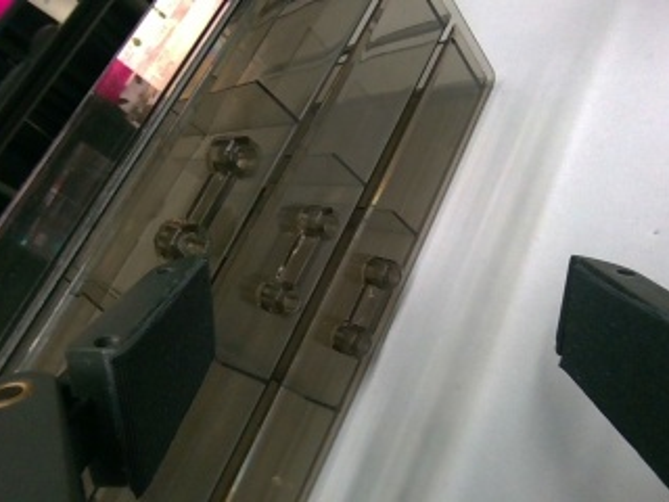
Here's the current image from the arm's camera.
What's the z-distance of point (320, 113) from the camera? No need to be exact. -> 14 cm
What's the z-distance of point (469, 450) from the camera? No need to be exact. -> 13 cm
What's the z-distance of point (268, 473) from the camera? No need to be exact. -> 15 cm
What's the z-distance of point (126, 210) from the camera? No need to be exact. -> 10 cm
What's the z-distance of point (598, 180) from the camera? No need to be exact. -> 15 cm
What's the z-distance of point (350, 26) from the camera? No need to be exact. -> 14 cm
